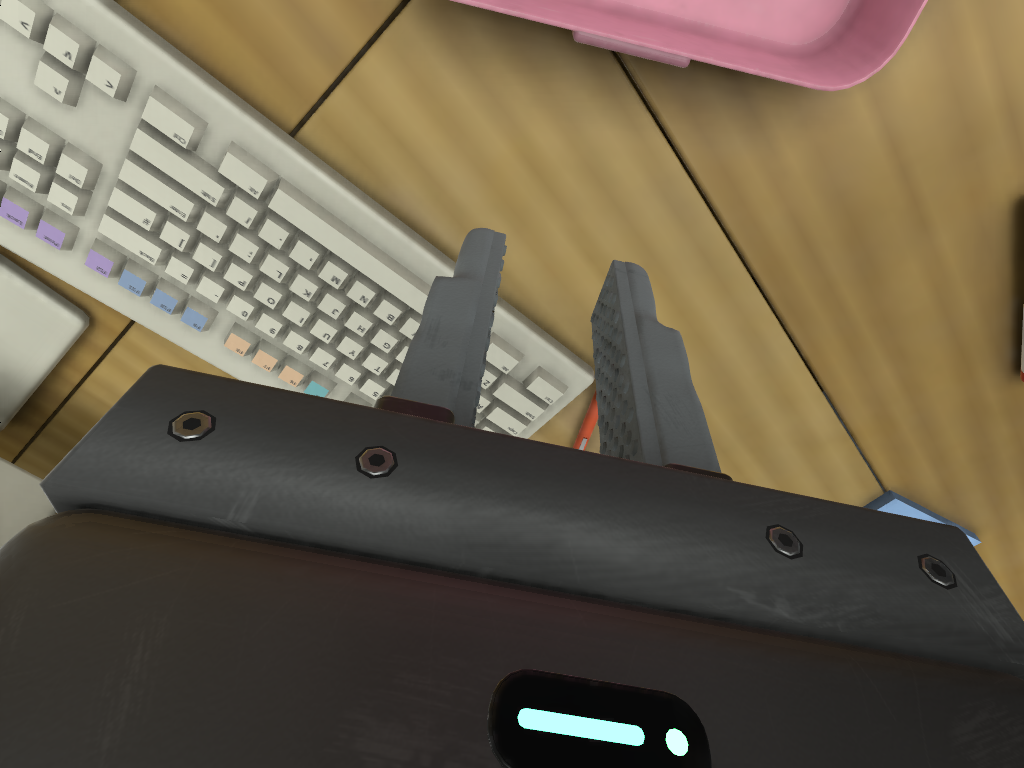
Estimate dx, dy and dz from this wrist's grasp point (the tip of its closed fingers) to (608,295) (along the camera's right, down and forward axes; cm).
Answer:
(1.4, 0.7, -1.3)

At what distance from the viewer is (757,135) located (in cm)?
27.3

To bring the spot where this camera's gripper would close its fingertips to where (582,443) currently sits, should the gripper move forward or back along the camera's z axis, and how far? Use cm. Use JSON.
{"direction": "forward", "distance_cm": 25.3}

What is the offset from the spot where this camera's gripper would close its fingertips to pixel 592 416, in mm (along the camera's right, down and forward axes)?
(48, 54, 238)

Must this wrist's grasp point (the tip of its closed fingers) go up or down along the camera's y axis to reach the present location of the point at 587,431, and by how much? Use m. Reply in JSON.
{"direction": "down", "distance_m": 0.066}

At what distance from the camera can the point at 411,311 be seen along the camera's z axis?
12.97 inches

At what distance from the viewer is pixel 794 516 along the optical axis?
6.8 centimetres

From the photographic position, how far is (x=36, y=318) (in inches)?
14.16

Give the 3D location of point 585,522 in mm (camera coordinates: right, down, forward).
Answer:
(8, 16, 61)

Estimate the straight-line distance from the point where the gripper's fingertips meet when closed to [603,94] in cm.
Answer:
16.8

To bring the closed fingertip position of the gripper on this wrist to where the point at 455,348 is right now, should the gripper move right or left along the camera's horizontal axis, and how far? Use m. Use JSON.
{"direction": "left", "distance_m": 0.022}

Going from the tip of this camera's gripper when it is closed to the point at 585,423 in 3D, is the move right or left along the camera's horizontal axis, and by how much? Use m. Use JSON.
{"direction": "right", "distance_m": 0.044}

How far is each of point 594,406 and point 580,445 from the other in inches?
1.54

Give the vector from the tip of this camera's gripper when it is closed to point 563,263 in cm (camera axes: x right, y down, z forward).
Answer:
(2.1, -4.4, 17.5)

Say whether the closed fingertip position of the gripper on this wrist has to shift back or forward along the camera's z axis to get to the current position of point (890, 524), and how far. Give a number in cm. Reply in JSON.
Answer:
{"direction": "back", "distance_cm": 7.8}

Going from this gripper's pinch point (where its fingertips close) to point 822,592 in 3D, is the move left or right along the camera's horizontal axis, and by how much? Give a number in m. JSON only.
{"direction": "right", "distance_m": 0.025}

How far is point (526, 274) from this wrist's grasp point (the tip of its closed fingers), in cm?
18.5

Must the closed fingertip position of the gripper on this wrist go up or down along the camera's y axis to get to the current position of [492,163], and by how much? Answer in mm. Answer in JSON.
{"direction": "up", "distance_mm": 91}
